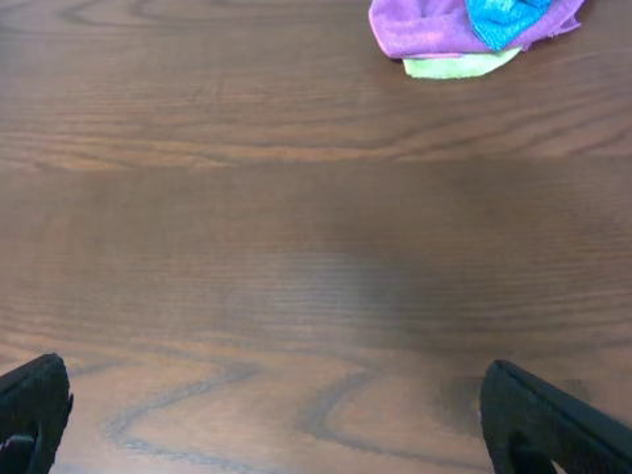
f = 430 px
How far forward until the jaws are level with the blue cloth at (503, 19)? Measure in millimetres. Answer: about 335 mm
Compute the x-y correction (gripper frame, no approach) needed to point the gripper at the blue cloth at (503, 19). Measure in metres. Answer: right 0.197 m, then up 0.089 m
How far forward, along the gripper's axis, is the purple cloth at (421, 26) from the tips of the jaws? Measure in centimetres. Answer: about 36.1 cm
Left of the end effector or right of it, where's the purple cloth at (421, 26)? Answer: right
